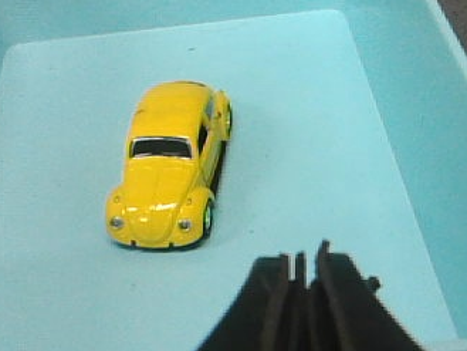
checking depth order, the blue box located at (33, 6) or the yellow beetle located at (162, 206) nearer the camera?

yellow beetle

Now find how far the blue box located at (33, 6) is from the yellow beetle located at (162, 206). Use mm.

193

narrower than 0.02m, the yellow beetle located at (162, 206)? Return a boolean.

false

